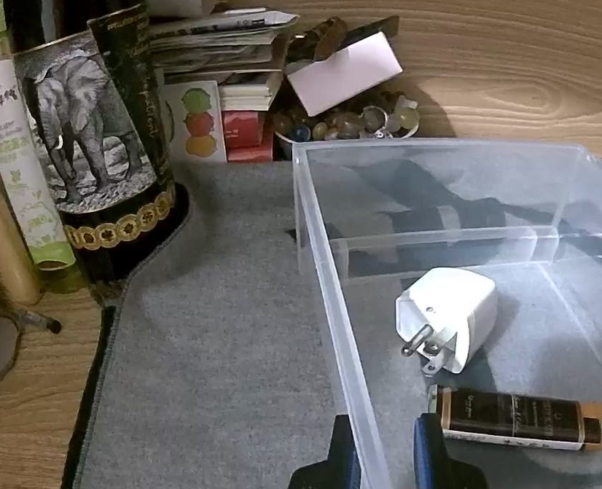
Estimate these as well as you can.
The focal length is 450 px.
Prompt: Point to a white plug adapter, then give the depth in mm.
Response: column 447, row 319, 173 mm

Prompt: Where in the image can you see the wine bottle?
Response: column 90, row 122

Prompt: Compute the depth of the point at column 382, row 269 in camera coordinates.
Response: 243 mm

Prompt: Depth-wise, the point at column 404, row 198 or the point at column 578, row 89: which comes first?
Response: the point at column 404, row 198

